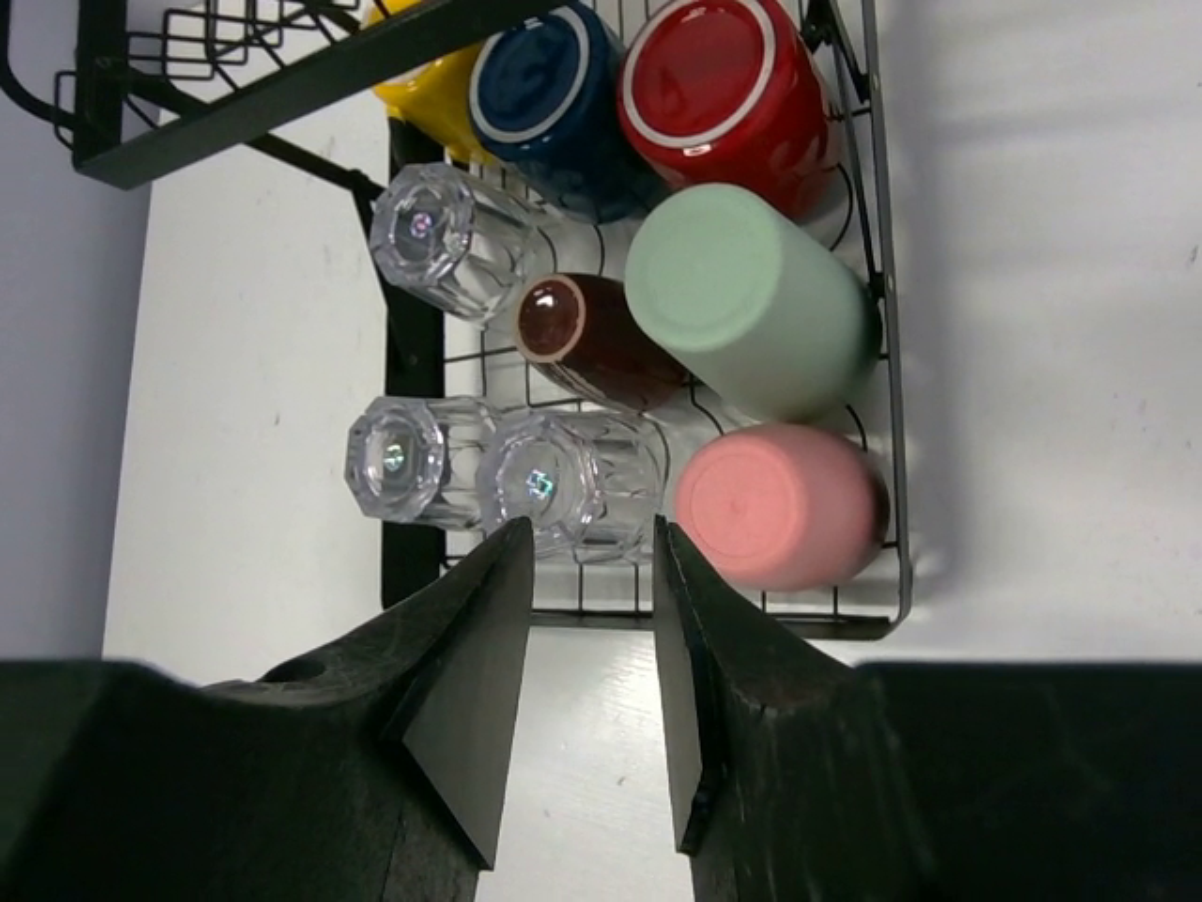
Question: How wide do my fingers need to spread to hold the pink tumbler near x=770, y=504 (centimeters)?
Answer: 6.3 cm

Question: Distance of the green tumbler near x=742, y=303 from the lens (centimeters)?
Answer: 24.9 cm

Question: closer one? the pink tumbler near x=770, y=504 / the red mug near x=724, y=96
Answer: The pink tumbler

